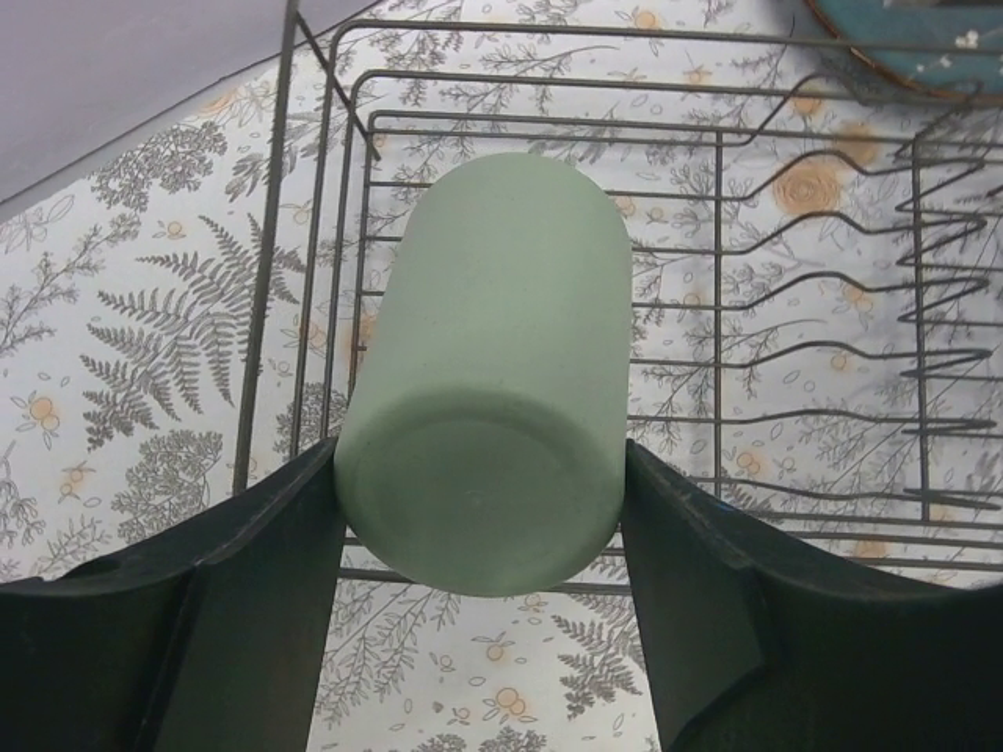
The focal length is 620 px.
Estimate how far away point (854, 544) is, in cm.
33.5
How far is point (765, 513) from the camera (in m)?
0.336
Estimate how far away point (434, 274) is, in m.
0.146
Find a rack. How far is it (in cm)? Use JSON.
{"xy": [917, 520], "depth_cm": 33.6}
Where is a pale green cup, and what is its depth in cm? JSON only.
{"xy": [478, 458], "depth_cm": 11.8}
